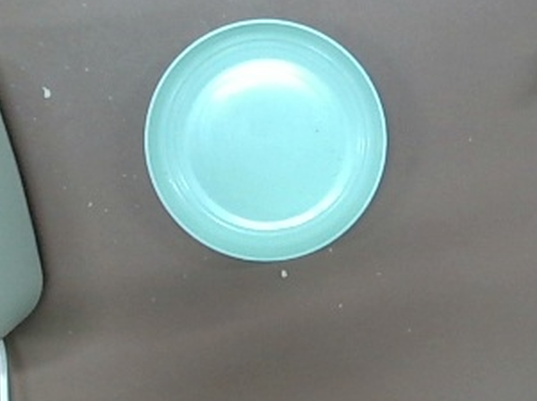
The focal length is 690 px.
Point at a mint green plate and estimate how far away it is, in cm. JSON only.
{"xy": [268, 116], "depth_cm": 58.1}
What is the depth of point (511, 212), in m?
0.60
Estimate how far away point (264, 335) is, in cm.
61.5
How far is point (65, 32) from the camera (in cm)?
57.4
